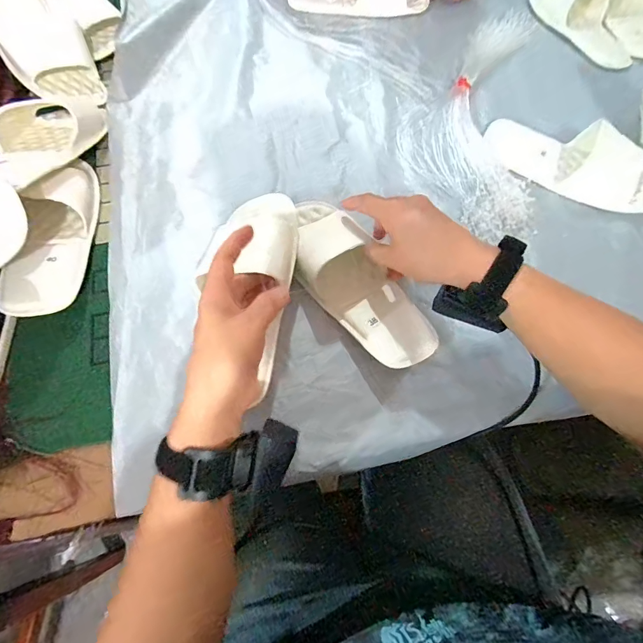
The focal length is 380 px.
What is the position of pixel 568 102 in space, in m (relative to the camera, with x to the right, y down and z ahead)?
(0.376, -0.333, 0.583)

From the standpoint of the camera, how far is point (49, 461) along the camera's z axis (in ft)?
1.193

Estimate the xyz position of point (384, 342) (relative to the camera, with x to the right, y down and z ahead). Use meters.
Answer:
(0.063, 0.021, 0.382)

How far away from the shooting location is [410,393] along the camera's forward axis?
0.387 metres

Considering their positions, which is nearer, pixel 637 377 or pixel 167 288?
pixel 637 377

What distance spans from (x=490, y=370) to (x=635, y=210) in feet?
1.047

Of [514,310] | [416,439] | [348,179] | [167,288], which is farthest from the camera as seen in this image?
[348,179]

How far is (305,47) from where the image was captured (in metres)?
0.611

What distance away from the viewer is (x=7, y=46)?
0.501 meters

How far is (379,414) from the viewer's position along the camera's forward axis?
38.6cm

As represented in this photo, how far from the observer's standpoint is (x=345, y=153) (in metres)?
0.523

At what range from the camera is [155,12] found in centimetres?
60.0

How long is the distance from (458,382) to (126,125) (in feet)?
1.773

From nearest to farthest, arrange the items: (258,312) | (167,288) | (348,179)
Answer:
(258,312) < (167,288) < (348,179)

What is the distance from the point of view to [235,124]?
538 mm

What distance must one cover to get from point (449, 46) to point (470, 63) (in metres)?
0.050

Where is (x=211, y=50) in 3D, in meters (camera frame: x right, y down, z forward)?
(-0.169, -0.414, 0.585)

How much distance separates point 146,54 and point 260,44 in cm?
17.1

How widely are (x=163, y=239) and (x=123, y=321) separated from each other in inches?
4.43

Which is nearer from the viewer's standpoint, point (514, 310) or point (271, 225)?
point (514, 310)

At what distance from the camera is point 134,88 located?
0.542 meters

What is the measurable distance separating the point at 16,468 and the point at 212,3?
720mm

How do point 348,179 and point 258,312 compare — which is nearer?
point 258,312
